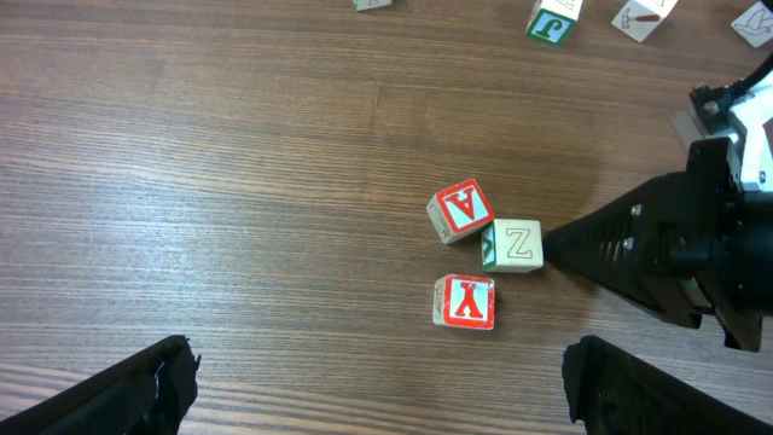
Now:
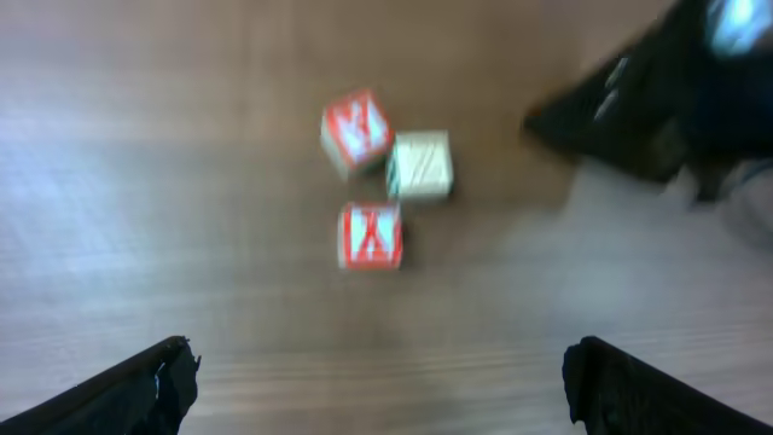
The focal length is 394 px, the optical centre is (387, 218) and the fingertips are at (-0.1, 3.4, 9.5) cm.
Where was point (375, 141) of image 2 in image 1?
[476, 222]
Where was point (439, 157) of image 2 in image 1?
[531, 241]
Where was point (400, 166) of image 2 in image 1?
[497, 245]
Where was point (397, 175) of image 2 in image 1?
[494, 252]
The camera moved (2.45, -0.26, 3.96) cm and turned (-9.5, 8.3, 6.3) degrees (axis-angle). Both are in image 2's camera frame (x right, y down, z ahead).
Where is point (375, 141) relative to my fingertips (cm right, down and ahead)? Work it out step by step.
Same point in image 1: (476, 222)
Lens distortion: small
Without the rotation = (476, 222) rotated by (9.5, -8.3, -6.3) degrees = (415, 150)
Shift in x = 415 − 375 = 40 px
Pixels from centre = 415 − 387 = 28 px
Depth = (focal length × move right − pixels from centre × move ahead) ÷ shift = (394 × 2.45 − 28 × 3.96) ÷ 40 = (965.3 − 110.88) ÷ 40 = 854.42 ÷ 40 = 21.4 cm
Right of the camera = (x − centre x) × depth ÷ focal length = (375 − 387) × 21.4 ÷ 394 = -0.7 cm
Down from the camera = (y − centre y) × depth ÷ focal length = (141 − 218) × 21.4 ÷ 394 = -4.2 cm
Offset = (right, down, depth) − fingertips = (-0.7, -4.2, 21.4) − (-0.1, 3.4, 9.5) = (-0.6, -7.6, 11.9) cm
Is that point where the fingertips would close? no
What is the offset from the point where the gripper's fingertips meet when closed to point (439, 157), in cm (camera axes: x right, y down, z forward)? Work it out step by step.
Same point in image 1: (531, 241)
Lens distortion: small
Without the rotation = (531, 241) rotated by (9.5, -8.3, -6.3) degrees = (468, 164)
Shift in x = 468 − 439 = 29 px
Pixels from centre = 468 − 387 = 81 px
Depth = (focal length × move right − pixels from centre × move ahead) ÷ shift = (394 × 2.45 − 81 × 3.96) ÷ 29 = (965.3 − 320.76) ÷ 29 = 644.54 ÷ 29 = 22.2 cm
Right of the camera = (x − centre x) × depth ÷ focal length = (439 − 387) × 22.2 ÷ 394 = 2.9 cm
Down from the camera = (y − centre y) × depth ÷ focal length = (157 − 218) × 22.2 ÷ 394 = -3.4 cm
Offset = (right, down, depth) − fingertips = (2.9, -3.4, 22.2) − (-0.1, 3.4, 9.5) = (3.0, -6.8, 12.7) cm
Is that point where the fingertips would close? no
